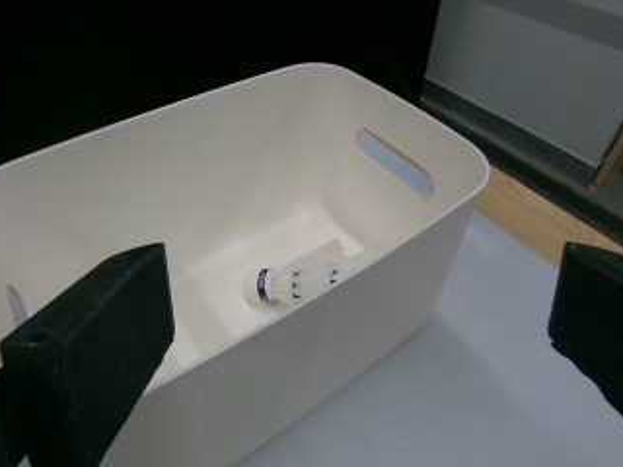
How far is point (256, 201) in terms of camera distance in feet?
1.231

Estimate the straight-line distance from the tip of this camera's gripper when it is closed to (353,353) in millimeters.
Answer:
159

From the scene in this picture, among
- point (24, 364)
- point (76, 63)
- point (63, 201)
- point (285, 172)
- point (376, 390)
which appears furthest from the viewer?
point (76, 63)

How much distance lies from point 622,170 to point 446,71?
698mm

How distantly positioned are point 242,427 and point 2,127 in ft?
3.437

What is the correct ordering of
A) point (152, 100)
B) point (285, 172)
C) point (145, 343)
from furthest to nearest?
point (152, 100) > point (285, 172) > point (145, 343)

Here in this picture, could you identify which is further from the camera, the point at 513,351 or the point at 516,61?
the point at 516,61

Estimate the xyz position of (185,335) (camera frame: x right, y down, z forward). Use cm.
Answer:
(-9.5, 7.7, 32.3)

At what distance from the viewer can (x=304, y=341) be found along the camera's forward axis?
0.655 ft

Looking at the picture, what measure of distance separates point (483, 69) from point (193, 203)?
1413mm

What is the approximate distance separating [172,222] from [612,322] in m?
0.310

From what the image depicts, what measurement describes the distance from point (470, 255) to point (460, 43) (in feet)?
4.417

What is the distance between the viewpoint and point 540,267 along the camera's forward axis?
14.32 inches

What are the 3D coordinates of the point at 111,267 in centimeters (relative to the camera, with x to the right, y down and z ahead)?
(-3.7, 0.6, 8.0)

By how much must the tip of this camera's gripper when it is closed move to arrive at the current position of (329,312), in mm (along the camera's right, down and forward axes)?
(-4, 30, 83)

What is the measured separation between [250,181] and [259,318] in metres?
0.114

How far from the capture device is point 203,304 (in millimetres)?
342

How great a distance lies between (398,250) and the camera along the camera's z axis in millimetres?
198

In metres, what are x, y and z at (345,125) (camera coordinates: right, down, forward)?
(0.028, -0.087, 0.339)

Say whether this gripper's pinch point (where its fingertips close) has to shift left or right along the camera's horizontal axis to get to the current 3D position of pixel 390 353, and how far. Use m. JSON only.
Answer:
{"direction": "right", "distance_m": 0.047}

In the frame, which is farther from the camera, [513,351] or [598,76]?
[598,76]

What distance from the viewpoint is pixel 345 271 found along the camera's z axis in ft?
1.017

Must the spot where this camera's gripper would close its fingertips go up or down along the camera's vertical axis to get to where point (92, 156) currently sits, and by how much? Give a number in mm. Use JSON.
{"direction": "up", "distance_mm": 55}

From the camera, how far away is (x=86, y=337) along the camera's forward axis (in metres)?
0.065

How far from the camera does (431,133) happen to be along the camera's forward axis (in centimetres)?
26.7

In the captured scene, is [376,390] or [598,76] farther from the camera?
[598,76]

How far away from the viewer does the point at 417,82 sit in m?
1.408
